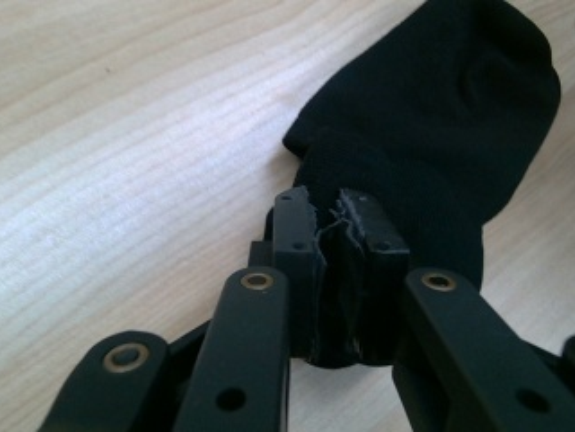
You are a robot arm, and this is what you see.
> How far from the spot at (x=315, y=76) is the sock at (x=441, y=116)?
0.055 metres
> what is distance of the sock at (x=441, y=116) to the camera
0.155 metres
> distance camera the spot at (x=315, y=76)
0.168 metres
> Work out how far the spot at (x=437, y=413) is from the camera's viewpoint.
0.065 metres
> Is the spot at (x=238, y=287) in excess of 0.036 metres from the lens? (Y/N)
Y
